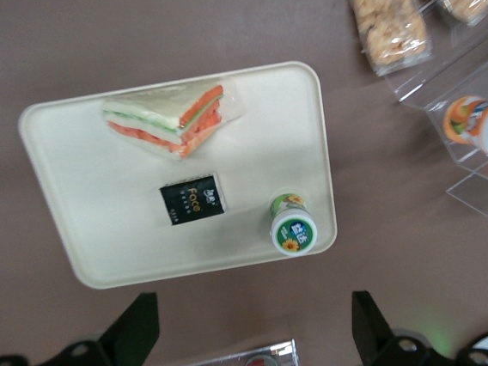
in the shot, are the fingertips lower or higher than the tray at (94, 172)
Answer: lower
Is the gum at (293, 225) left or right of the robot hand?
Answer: right
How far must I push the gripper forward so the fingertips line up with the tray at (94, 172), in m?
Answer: about 0.289 metres
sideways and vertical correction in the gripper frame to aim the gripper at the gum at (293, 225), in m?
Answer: 0.026 metres to the right / 0.028 metres down
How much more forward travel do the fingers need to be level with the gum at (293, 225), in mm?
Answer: about 231 millimetres
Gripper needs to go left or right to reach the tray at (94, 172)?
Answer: left
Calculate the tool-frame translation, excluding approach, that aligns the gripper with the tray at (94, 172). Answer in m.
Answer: 0.237 metres to the left / 0.028 metres up
